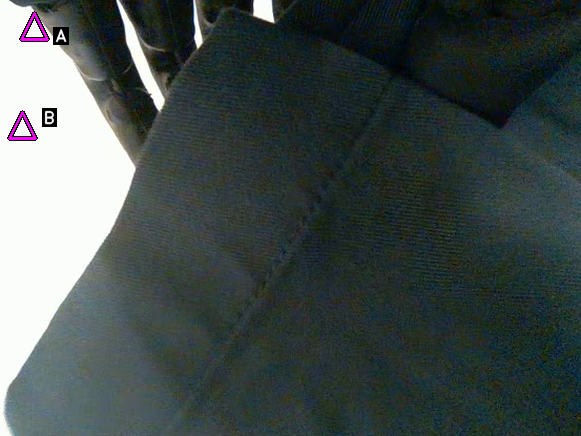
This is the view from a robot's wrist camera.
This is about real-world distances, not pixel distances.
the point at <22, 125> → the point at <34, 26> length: 12 centimeters
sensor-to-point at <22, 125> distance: 52 centimeters
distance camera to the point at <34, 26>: 49 centimeters
